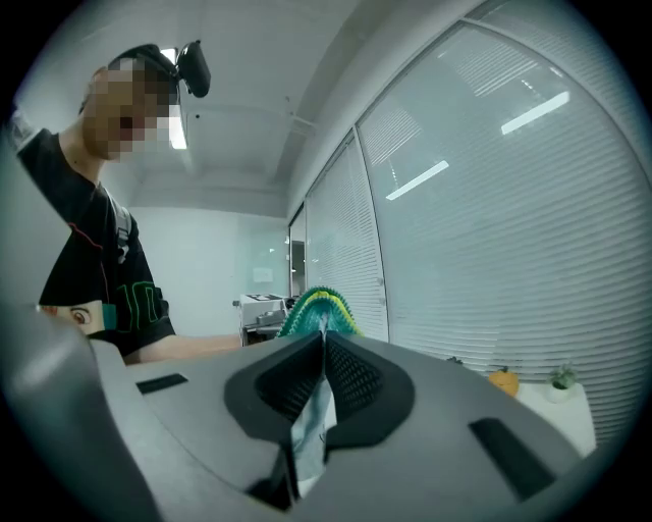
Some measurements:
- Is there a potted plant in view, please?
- Yes, there is.
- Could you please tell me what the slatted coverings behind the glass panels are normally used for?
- Blocking light and giving privacy.
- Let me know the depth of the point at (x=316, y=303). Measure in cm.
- Approximately 11 cm.
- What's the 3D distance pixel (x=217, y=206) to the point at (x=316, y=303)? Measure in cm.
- I'd say 296 cm.
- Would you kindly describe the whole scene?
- A wide, fisheye view shows an indoor room with white walls and a row of large glass panels on the right. A person in a dark top with a device on their head stands at the left, while dark gripper jaws in the foreground are near a green and yellow ridged object. A potted plant and an orange object sit on a white surface at the lower right.
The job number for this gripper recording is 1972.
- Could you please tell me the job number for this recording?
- The job number for this recording is 1972.
